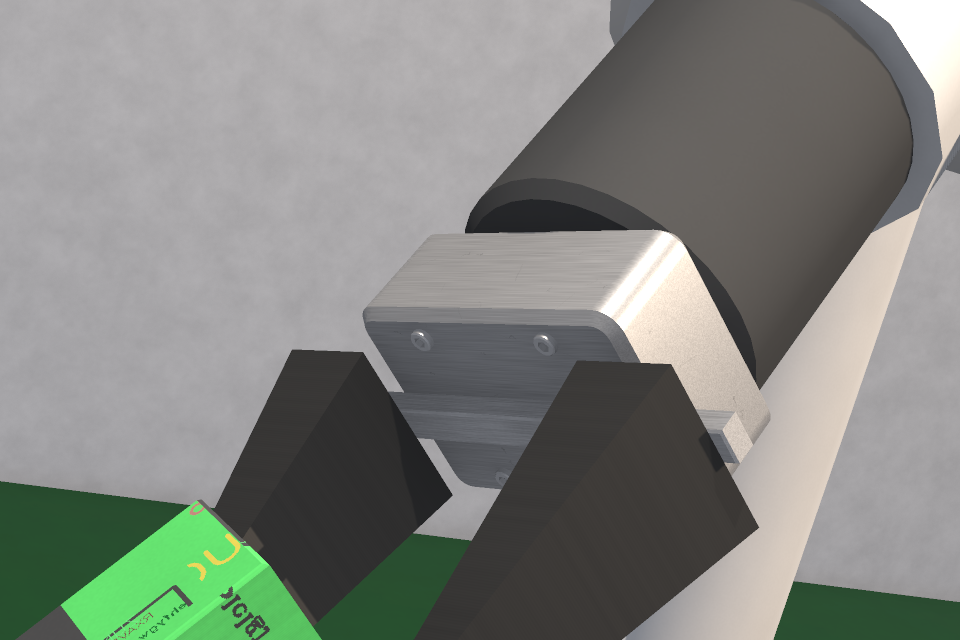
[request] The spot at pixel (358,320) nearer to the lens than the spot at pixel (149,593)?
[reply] No.
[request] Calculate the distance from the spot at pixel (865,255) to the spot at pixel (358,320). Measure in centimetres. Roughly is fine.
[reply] 289
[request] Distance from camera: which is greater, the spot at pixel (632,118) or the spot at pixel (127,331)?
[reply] spot at pixel (127,331)
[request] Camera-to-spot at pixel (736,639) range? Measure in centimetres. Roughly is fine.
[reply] 74
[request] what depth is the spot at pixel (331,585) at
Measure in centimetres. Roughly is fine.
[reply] 42
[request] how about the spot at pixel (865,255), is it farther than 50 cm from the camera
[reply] Yes.
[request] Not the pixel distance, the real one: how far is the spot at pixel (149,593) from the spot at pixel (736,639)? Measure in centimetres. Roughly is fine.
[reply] 42
